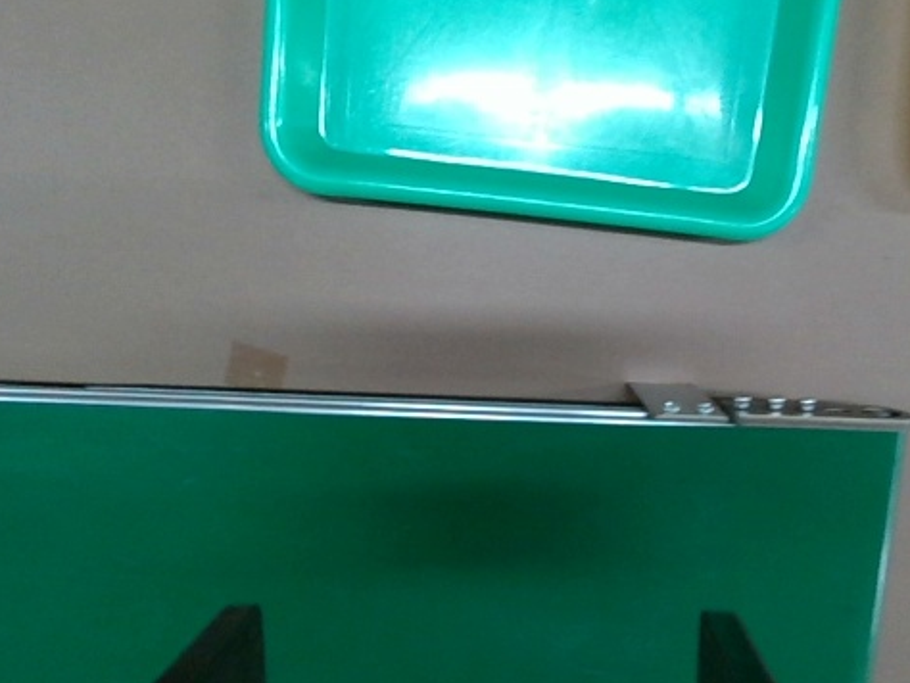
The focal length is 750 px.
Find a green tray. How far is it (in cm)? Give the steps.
Position in the image: (605, 60)
Opposite edges: (265, 68), (828, 68)
Apparent span = 828 - 265 = 563 px
True span ~ 25.0 cm
Depth = focal length * true span / apparent span = 750 * 25.0 / 563 = 33.3 cm
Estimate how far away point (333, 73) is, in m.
0.35
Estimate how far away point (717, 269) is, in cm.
37.0
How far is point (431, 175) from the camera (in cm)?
34.7
